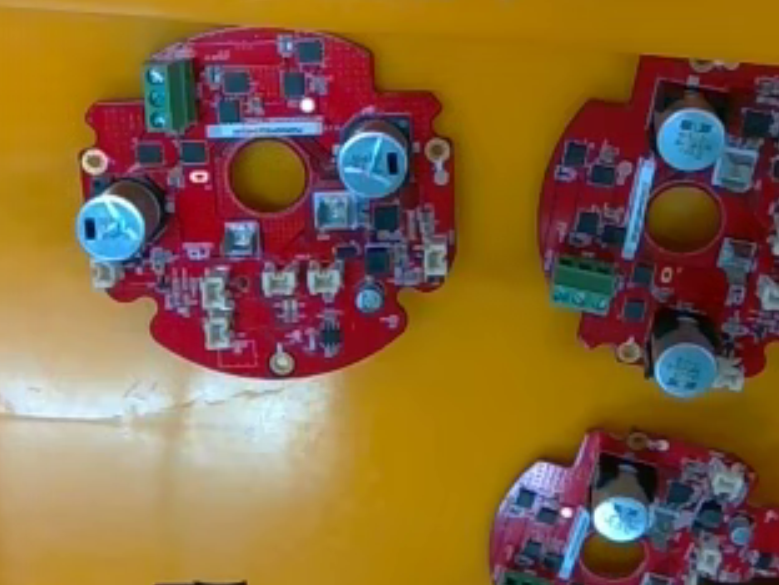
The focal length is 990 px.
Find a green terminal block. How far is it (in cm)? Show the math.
Position in the image: (168, 98)
Edge pixels: (166, 64), (171, 131)
Apparent span = √((171 - 166)² + (131 - 64)²) = 67 px
Actual span ≈ 1.6 cm
Distance = focal length · actual span / apparent span = 990 · 1.6 / 67 = 23.6 cm
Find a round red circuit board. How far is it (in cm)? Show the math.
Position in the image: (330, 276)
Edge pixels: (86, 202), (453, 202)
Apparent span = 453 - 86 = 367 px
Actual span ≈ 8.7 cm
Distance = focal length · actual span / apparent span = 990 · 8.7 / 367 = 23.5 cm
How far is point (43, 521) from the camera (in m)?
0.292
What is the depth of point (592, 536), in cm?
29.6
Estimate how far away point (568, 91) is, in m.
0.247
